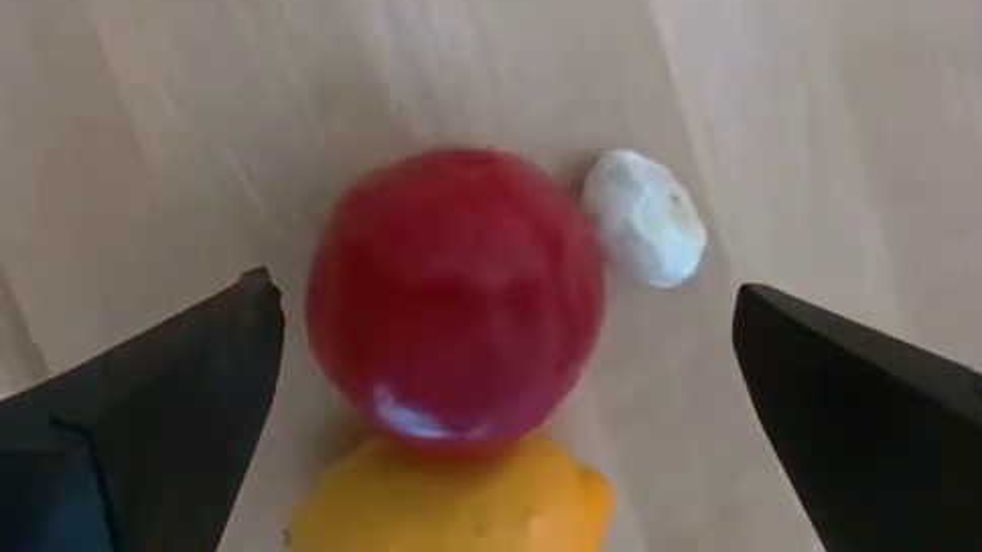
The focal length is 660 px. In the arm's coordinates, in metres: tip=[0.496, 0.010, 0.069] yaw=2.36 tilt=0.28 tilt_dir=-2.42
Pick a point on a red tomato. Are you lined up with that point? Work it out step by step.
Red tomato: at (455, 295)
Where the gripper would land: (514, 286)
Offset right in the image: about -0.010 m
Offset up in the image: about -0.001 m
Image right, in the arm's axes = (cos(yaw), sin(yaw)) = (cos(2.36), sin(2.36)) = (-0.710, 0.704)
Image up, in the arm's axes = (-sin(yaw), cos(yaw)) = (-0.704, -0.710)
Move = offset right * image right + offset up * image up = -0.010 * (-0.710, 0.704) + (-0.001) * (-0.704, -0.710) = (0.008, -0.006) m
Target = tip + move = (0.496, 0.010) + (0.008, -0.006) = (0.504, 0.004) m
Distance to move = sqrt(0.008^2 + (-0.006)^2) = 0.010 m
Lined up (within 0.02 m)? 0.010 < 0.02, so yes
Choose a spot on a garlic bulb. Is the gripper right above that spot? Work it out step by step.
Garlic bulb: at (646, 220)
Where the gripper would land: (514, 286)
Offset right in the image: about 0.034 m
Offset up in the image: about 0.008 m
Image right, in the arm's axes = (cos(yaw), sin(yaw)) = (cos(2.36), sin(2.36)) = (-0.710, 0.704)
Image up, in the arm's axes = (-sin(yaw), cos(yaw)) = (-0.704, -0.710)
Move = offset right * image right + offset up * image up = 0.034 * (-0.710, 0.704) + 0.008 * (-0.704, -0.710) = (-0.030, 0.018) m
Target = tip + move = (0.496, 0.010) + (-0.030, 0.018) = (0.466, 0.028) m
Distance to move = sqrt((-0.030)^2 + 0.018^2) = 0.035 m
Lined up (within 0.02 m)? 0.035 >= 0.02, so no
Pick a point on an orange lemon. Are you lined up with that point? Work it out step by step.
Orange lemon: at (453, 504)
Where the gripper would land: (514, 286)
Offset right in the image: about -0.010 m
Offset up in the image: about -0.054 m
Image right, in the arm's axes = (cos(yaw), sin(yaw)) = (cos(2.36), sin(2.36)) = (-0.710, 0.704)
Image up, in the arm's axes = (-sin(yaw), cos(yaw)) = (-0.704, -0.710)
Move = offset right * image right + offset up * image up = -0.010 * (-0.710, 0.704) + (-0.054) * (-0.704, -0.710) = (0.045, 0.031) m
Target = tip + move = (0.496, 0.010) + (0.045, 0.031) = (0.541, 0.041) m
Distance to move = sqrt(0.045^2 + 0.031^2) = 0.055 m
Lined up (within 0.02 m)? 0.055 >= 0.02, so no
